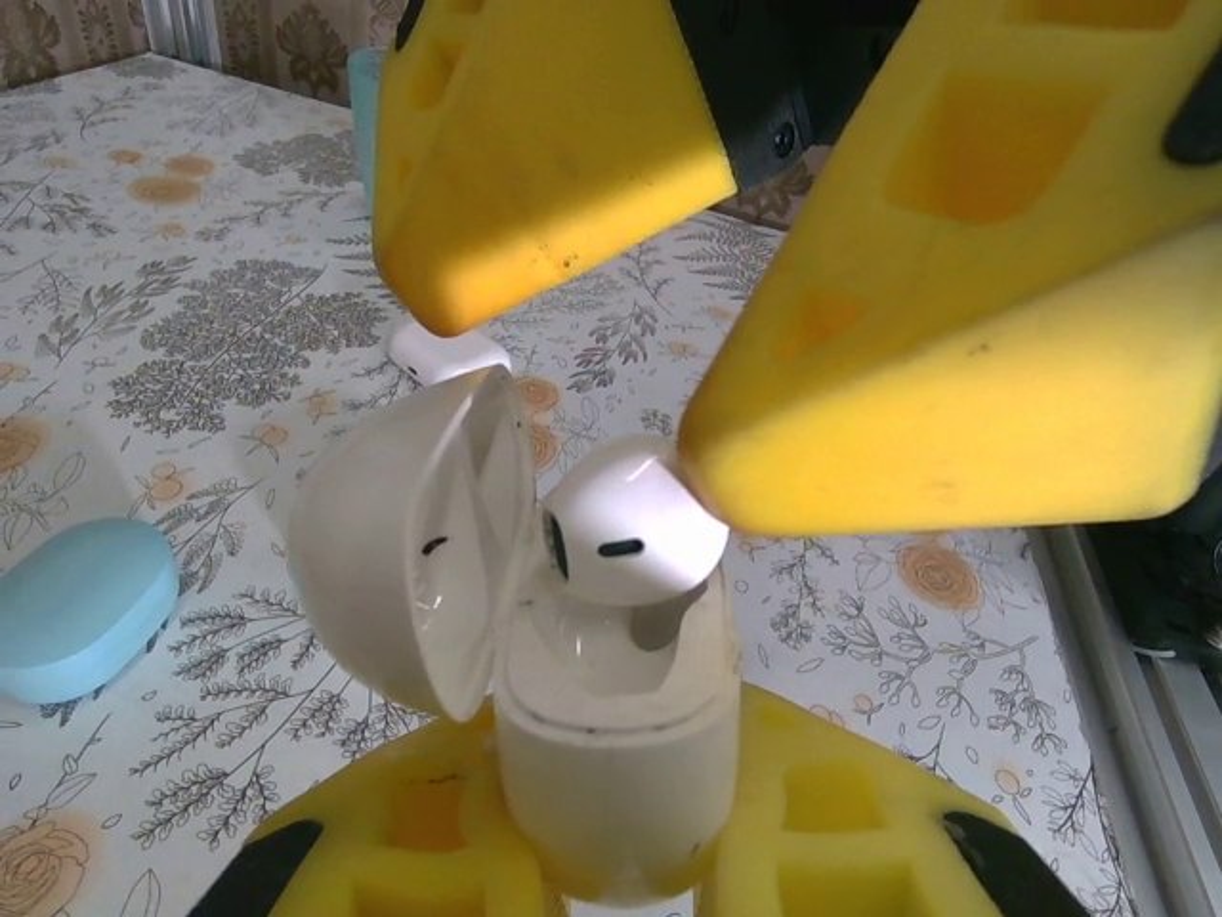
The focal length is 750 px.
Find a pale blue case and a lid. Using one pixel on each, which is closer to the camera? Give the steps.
Pale blue case: pixel (86, 600), depth ≈ 21.8 cm
Lid: pixel (409, 526), depth ≈ 5.9 cm
Depths: 5.9 < 21.8
Closer: lid
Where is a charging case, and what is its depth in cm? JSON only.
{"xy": [430, 583], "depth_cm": 6.2}
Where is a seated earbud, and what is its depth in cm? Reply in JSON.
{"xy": [634, 543], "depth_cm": 6.6}
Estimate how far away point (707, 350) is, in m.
0.443
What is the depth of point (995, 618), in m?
0.323
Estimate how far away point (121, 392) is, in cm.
32.1
